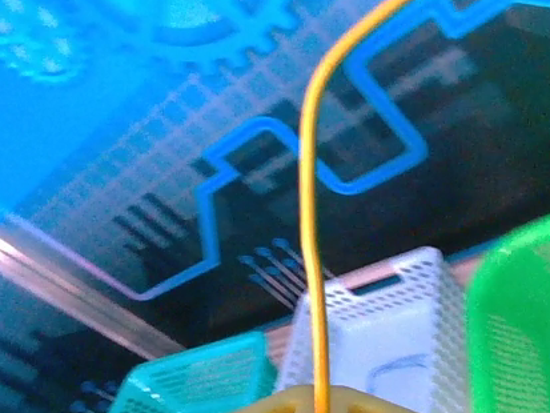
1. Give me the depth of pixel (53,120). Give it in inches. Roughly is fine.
The depth is 27 inches.
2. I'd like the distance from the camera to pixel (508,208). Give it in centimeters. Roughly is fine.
Around 60 centimeters.
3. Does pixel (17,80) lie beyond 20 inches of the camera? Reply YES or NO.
YES.
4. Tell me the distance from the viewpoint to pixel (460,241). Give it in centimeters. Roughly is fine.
Somewhere near 65 centimeters.
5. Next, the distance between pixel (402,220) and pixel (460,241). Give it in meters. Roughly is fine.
Roughly 0.08 meters.
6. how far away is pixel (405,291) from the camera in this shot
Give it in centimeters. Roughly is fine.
Around 62 centimeters.
